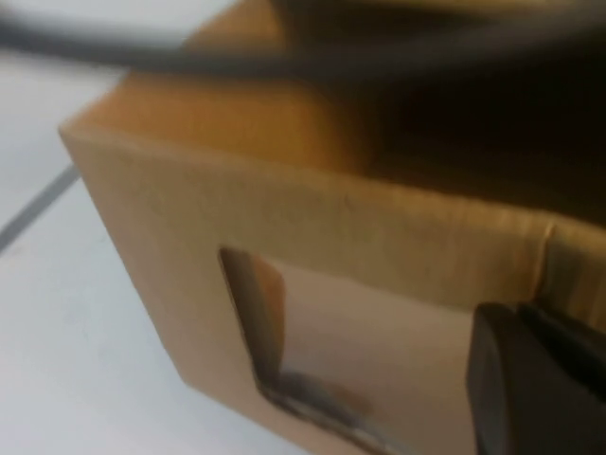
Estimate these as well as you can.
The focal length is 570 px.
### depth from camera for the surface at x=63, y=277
Maybe 22.1 in.

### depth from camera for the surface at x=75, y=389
Maybe 18.0 in.

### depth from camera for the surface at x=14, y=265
Maybe 23.0 in.

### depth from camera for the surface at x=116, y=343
Maybe 19.2 in.

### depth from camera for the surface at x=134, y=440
Maybe 16.4 in.

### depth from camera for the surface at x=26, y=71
Maybe 38.2 in.

